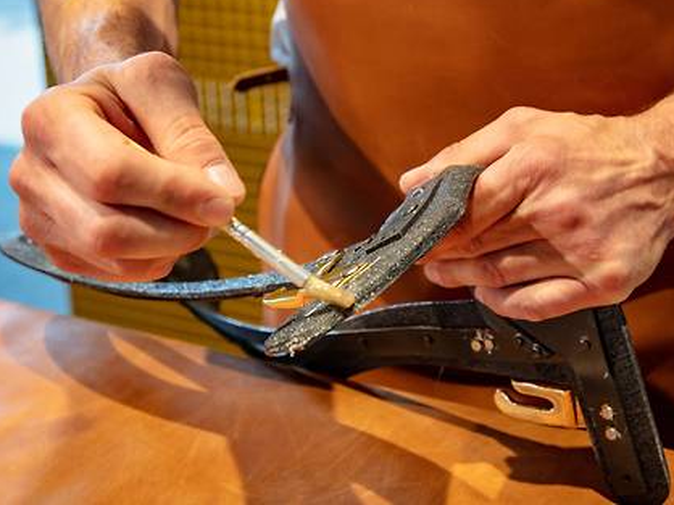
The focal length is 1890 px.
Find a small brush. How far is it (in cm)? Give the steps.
Location: (287, 265)
Endpoints: (226, 225), (350, 307)
Span in the image = sqrt((350 - 226)^2 + (307 - 225)^2) = 149 px
True span ≈ 6.2 cm
Distance = focal length * true span / span in the image = 1890 * 6.2 / 149 = 78.6 cm
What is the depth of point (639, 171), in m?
0.830
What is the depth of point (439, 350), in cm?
88.8
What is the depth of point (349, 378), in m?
0.957
